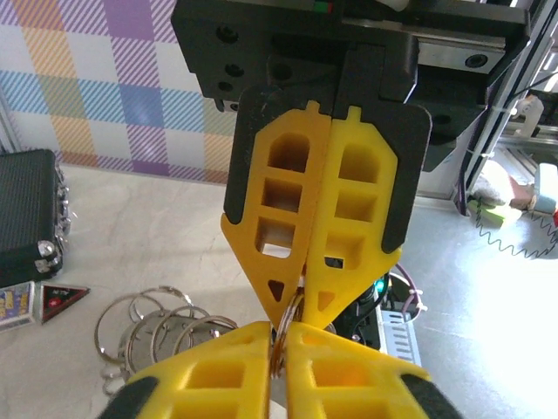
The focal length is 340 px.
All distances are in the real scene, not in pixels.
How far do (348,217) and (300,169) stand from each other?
2.0cm

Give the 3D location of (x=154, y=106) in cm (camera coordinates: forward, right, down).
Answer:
(72.0, -25.2, -22.1)

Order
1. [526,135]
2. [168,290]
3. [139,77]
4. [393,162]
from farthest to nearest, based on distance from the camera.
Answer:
[526,135] > [139,77] > [168,290] > [393,162]

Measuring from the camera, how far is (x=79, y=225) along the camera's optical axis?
586mm

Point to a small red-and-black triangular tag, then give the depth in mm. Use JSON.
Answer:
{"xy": [61, 301], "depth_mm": 452}

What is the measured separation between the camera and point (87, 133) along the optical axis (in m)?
0.777

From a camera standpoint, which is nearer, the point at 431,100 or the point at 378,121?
the point at 378,121

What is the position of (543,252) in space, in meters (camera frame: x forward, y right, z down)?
(0.614, 0.488, 0.076)

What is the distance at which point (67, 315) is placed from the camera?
0.445m

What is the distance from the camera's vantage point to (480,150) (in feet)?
2.158

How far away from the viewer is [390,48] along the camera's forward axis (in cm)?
9.1

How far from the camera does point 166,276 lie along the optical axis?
1.681 ft

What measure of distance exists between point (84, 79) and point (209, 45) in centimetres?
74.2

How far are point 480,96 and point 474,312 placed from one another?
1.599ft

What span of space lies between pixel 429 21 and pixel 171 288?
0.471m

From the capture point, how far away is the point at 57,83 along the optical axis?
0.714 metres

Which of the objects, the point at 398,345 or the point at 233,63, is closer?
the point at 233,63

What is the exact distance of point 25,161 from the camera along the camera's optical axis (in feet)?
1.985
